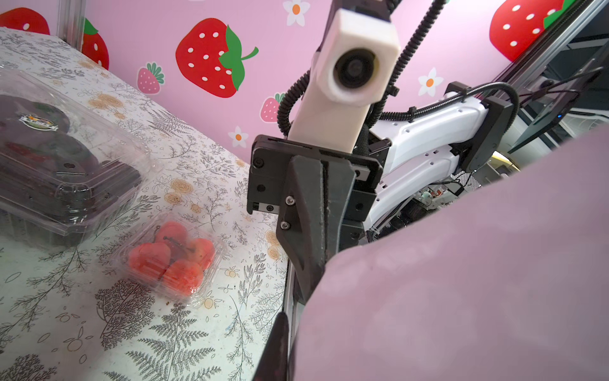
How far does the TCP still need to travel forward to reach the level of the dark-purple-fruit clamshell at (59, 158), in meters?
The dark-purple-fruit clamshell at (59, 158): 0.140 meters.
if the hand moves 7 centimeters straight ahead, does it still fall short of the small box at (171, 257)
Yes.
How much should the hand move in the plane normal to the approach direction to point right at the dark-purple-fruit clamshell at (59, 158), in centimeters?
Move the gripper 23.3 centimeters left and 2.6 centimeters up.
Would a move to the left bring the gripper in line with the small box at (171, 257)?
Yes.
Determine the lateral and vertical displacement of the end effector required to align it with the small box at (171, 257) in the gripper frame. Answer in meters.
To center the small box at (171, 257) on the tool axis, the gripper moves 0.144 meters left and 0.080 meters down.
